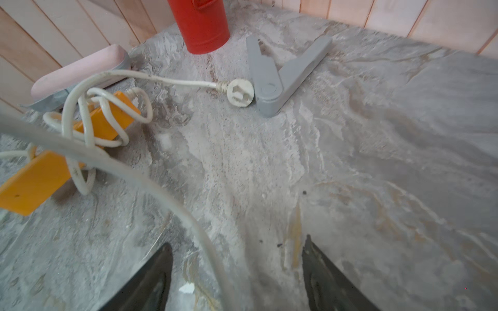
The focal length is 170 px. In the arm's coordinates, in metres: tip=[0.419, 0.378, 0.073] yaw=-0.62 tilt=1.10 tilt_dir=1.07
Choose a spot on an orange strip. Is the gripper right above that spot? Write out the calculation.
Orange strip: pixel (35, 177)
Spot straight below the gripper: (254, 263)
Gap right in the picture ~ -0.219 m
Gap up in the picture ~ 0.067 m
Picture right, in the arm's axes = (cos(yaw), sin(yaw)) = (cos(-0.62), sin(-0.62)) = (0.814, -0.581)
Picture up, in the arm's axes = (-sin(yaw), cos(yaw)) = (0.581, 0.814)
Move = gap right * picture right + gap up * picture up = -0.219 * (0.814, -0.581) + 0.067 * (0.581, 0.814) = (-0.139, 0.182) m
Target = tip + move = (0.419, 0.378) + (-0.139, 0.182) = (0.280, 0.560) m
Distance to move = sqrt((-0.139)**2 + 0.182**2) = 0.229 m
Lined up (within 0.02 m)? 0.229 >= 0.02, so no
